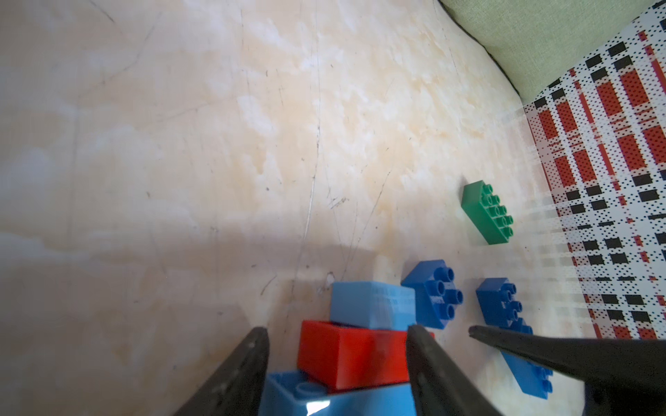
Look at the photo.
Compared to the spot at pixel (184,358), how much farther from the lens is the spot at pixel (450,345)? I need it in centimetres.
Estimated 10 cm.

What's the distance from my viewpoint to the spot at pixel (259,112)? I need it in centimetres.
13 cm or so.

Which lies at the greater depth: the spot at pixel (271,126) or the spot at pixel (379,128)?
The spot at pixel (379,128) is more distant.

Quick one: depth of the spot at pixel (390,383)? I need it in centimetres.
Approximately 10 cm.

